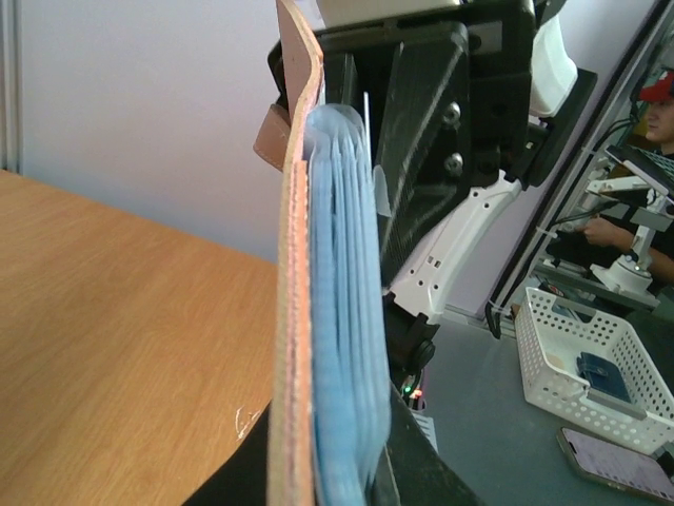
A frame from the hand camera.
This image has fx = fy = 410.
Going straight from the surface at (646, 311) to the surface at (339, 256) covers 150 centimeters.
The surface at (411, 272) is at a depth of 50 centimeters.
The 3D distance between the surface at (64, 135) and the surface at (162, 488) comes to 69 centimeters.
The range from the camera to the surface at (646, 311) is 123 centimeters.
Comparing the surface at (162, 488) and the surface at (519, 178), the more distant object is the surface at (519, 178).
